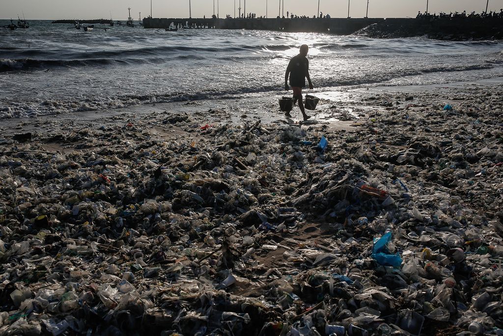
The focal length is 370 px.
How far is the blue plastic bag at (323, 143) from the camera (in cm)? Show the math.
Endpoints: (326, 137), (319, 150)
Actual span ≈ 24.1 cm
Span in the image = √((326 − 319)² + (150 − 137)²) = 15 px
Depth = focal length × actual span / span in the image = 370 × 24.1 / 15 = 594.5 cm
